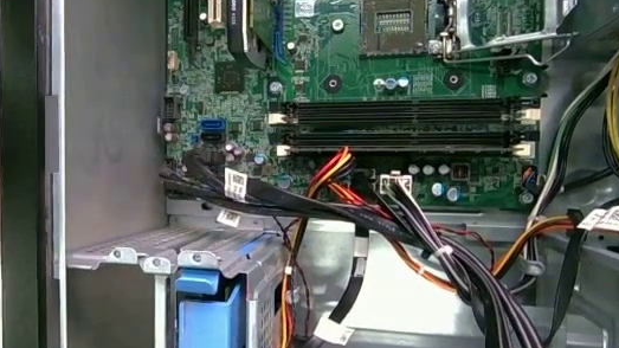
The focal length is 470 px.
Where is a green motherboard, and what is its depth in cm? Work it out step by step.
Location: (331, 63)
Edges: (168, 50), (509, 55)
Span in the image = √((509 - 168)² + (55 - 50)²) = 341 px
Physical span ≈ 22.1 cm
Distance = focal length · physical span / span in the image = 470 · 22.1 / 341 = 30.5 cm
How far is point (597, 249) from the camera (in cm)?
20.7
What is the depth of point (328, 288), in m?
0.333
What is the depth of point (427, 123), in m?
0.292
